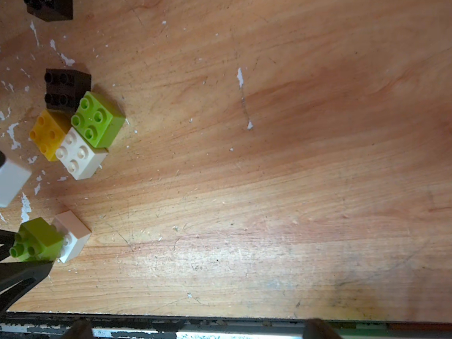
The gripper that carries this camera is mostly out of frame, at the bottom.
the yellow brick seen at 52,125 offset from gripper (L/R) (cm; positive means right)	-13.2
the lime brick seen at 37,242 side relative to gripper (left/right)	left
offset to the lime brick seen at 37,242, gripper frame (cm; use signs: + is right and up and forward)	(-14.0, -5.0, +11.4)
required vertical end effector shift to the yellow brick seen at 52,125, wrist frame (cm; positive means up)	+3.3
